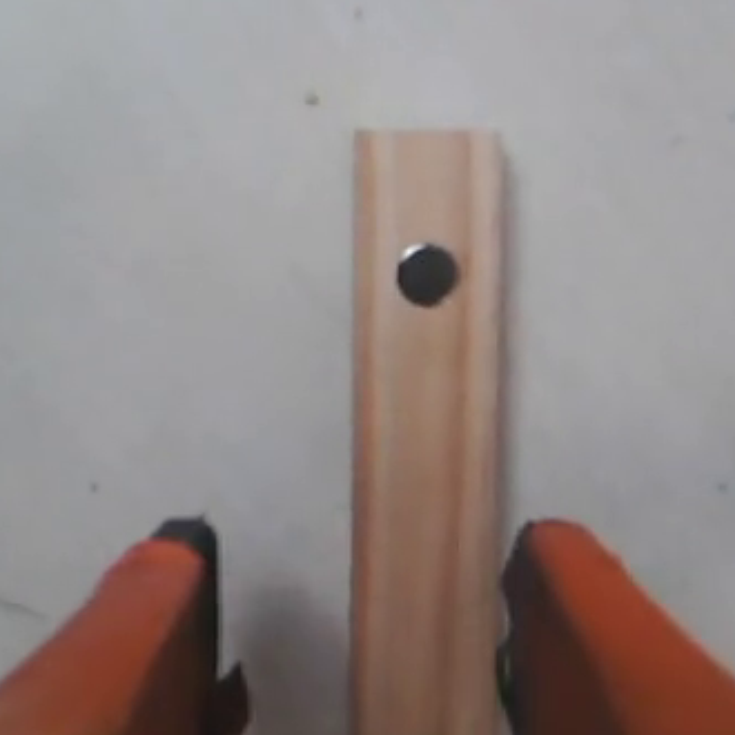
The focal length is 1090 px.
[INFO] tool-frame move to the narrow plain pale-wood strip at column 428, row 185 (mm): right: 6; up: 42; forward: 18
